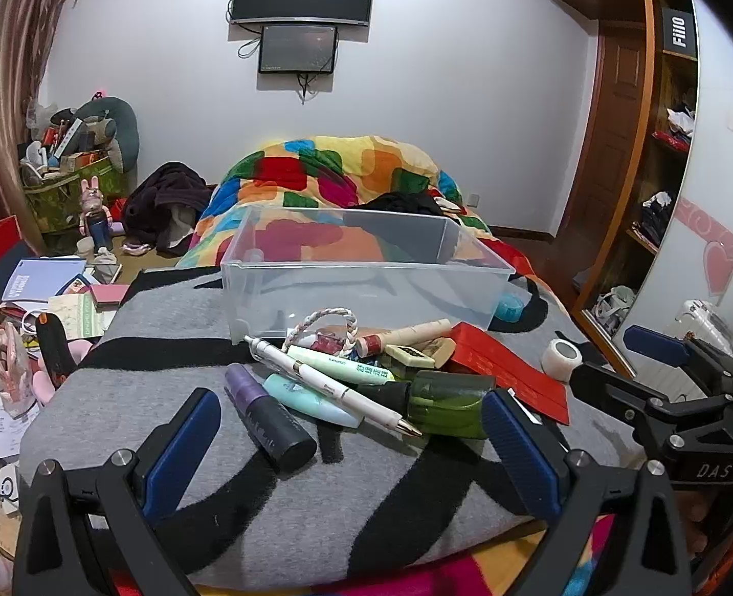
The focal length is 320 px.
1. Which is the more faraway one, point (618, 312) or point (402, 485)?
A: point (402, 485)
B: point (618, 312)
B: point (618, 312)
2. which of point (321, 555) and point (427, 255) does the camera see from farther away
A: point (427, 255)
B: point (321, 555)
A: point (427, 255)
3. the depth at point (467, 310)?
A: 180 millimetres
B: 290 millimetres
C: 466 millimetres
B: 290 millimetres
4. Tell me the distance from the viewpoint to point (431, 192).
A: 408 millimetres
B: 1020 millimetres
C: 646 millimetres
B: 1020 millimetres
